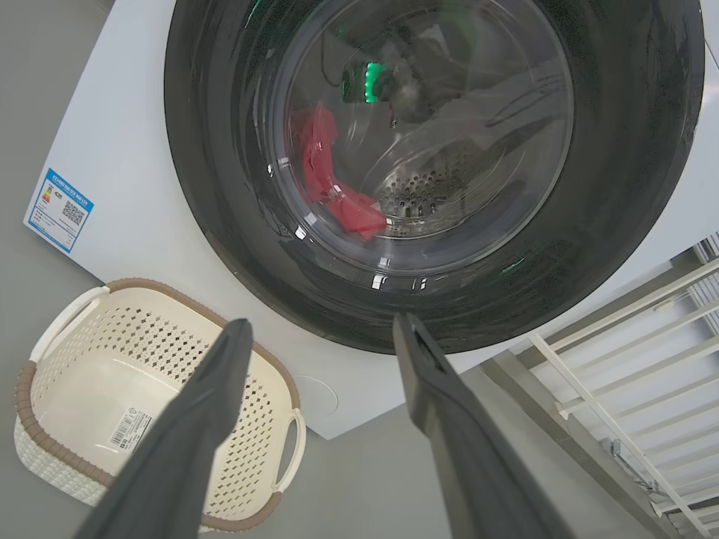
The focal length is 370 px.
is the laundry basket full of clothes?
No, the basket has no clothes in it.
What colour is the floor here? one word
Grey.
Depth of the surface at column 401, row 453 from the viewer? Report lengths in inches. Format: JSON
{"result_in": 31.9}
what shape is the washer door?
The washer door is round.
Could you estimate how far the white slatted rack near column 678, row 336 is from the camera? Report lengths in inches. Format: JSON
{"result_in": 58.3}
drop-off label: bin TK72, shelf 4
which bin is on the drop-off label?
The label says bin TK72.
